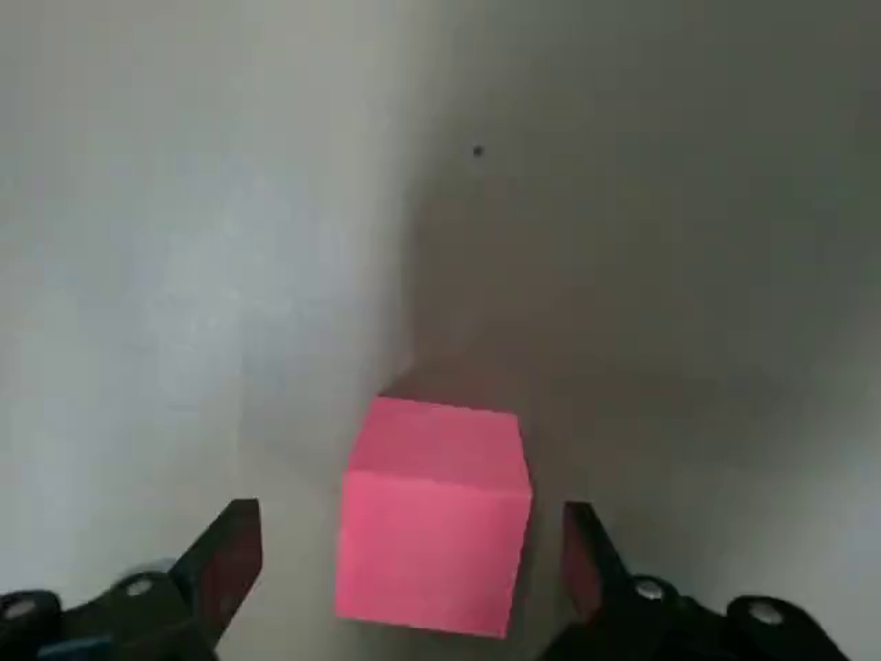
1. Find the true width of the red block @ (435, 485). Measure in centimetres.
5.8
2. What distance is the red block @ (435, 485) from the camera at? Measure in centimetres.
16.6
